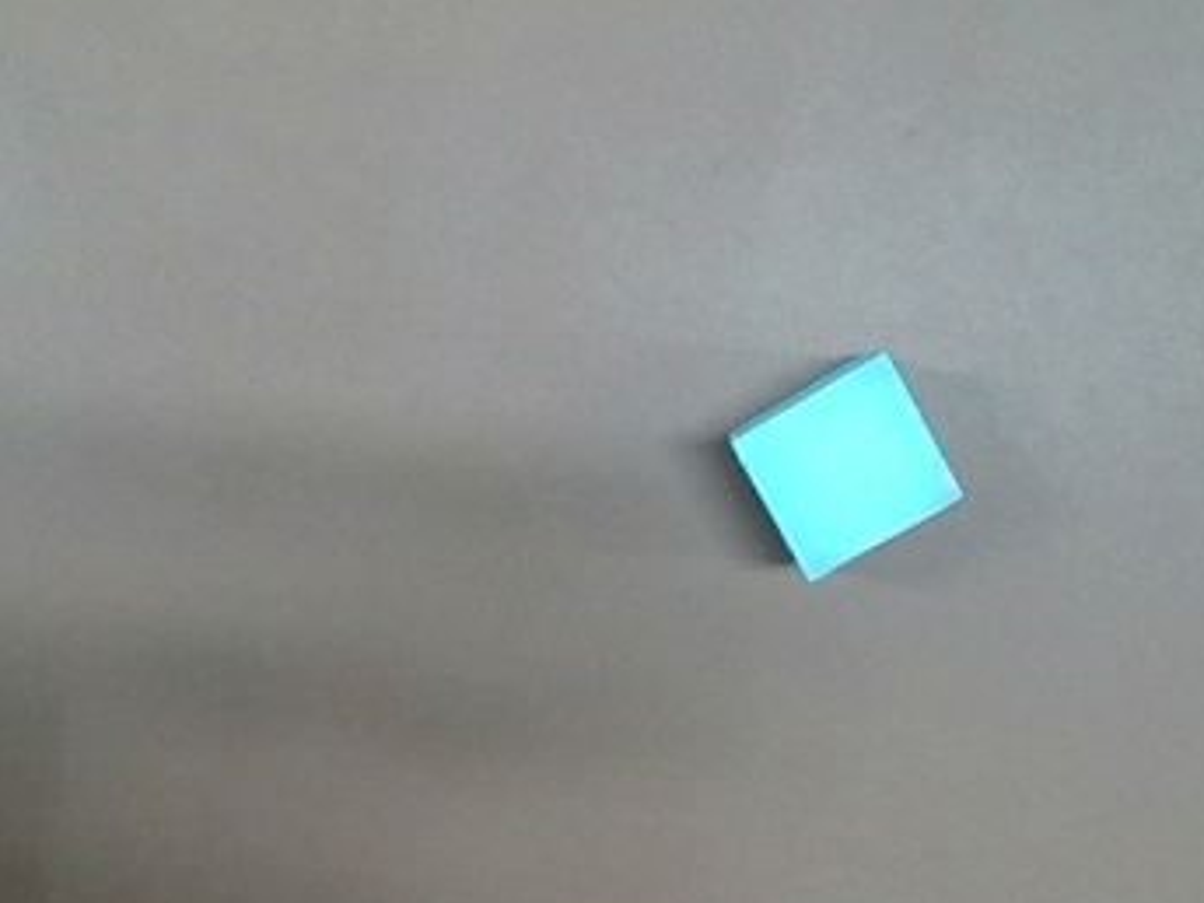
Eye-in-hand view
Work out how far the light blue block is from the camera's viewpoint. Tell me briefly. Roughly 47.3 cm from the viewpoint.
The light blue block width? Tell me briefly. Something like 6.5 cm.
